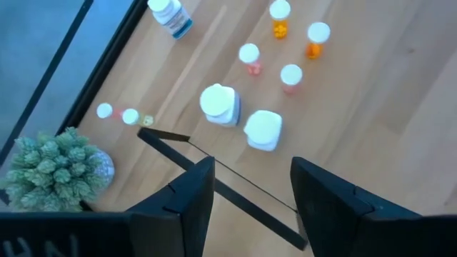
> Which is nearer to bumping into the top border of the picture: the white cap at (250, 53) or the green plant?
The white cap
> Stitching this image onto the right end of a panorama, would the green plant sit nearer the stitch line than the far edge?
Yes
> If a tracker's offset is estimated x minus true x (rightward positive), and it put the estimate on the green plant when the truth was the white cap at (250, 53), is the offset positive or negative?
Negative
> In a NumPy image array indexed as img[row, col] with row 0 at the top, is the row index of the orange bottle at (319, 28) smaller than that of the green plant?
Yes
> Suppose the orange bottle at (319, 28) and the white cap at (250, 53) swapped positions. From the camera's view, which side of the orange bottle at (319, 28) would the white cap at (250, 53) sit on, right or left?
Right
